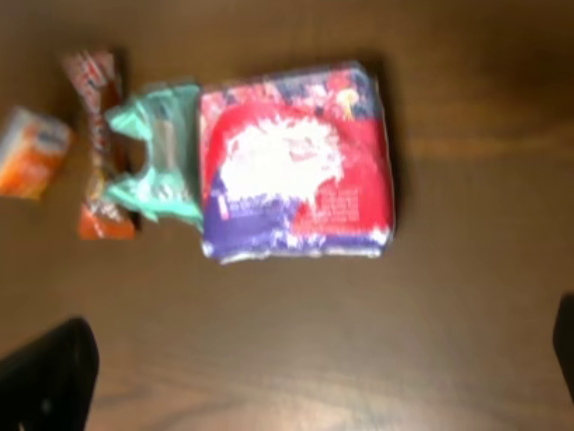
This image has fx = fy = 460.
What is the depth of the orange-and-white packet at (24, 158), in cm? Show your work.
Actual size ≈ 7.7 cm
Endpoints: (3, 195), (48, 117)
Size in the image = sqrt((48 - 3)^2 + (195 - 117)^2) = 90 px
Depth = focal length * actual size / size in the image = 460 * 7.7 / 90 = 39.4 cm
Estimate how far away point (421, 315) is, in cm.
32.0
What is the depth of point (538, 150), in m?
0.317
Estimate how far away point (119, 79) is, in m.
0.421
